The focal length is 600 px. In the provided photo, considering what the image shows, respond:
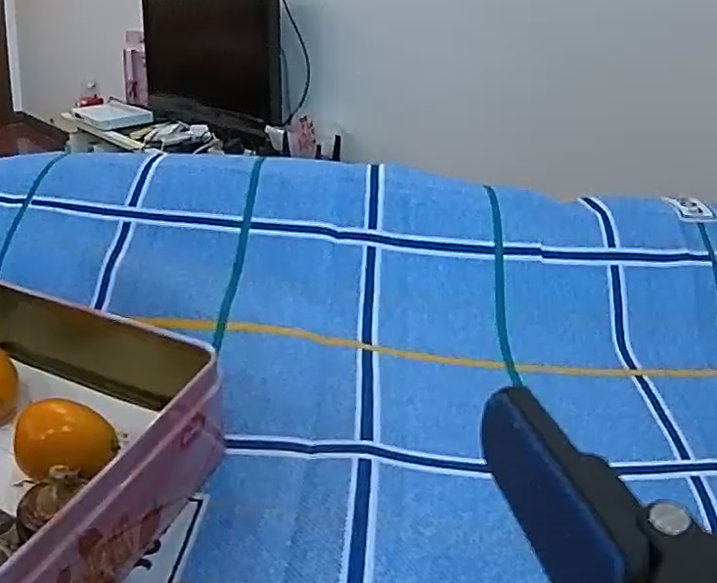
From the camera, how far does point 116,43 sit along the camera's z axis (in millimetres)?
2532

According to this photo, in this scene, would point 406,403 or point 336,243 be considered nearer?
point 406,403

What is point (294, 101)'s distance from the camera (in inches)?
72.30

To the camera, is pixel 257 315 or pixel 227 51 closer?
pixel 257 315

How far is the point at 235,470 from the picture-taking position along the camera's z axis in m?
0.234

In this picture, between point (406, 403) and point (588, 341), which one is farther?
point (588, 341)

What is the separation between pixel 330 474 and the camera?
0.231m

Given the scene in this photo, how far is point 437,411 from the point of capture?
0.272m

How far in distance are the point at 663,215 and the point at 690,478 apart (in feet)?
0.631

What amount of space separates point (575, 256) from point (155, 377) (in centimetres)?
24.9

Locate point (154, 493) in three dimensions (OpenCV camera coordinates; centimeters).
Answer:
(-6.6, 7.0, 18.8)

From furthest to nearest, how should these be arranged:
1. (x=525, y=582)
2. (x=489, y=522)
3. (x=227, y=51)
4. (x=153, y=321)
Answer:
(x=227, y=51) > (x=153, y=321) > (x=489, y=522) > (x=525, y=582)

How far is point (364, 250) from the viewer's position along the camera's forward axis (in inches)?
14.03

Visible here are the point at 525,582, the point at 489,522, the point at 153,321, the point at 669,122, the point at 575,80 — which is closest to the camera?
the point at 525,582

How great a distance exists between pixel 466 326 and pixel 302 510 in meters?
0.157

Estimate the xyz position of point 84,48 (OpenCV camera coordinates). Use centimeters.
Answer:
(-144.6, -130.7, 279.3)

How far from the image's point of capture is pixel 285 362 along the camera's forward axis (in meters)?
0.295

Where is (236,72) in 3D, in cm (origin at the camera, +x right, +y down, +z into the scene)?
(-37.7, -69.7, 179.7)

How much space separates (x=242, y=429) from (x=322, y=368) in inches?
2.17

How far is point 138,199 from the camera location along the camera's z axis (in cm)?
37.0

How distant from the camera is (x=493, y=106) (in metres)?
1.401

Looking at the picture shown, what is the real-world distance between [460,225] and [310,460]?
7.22 inches

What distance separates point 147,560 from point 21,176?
0.310m
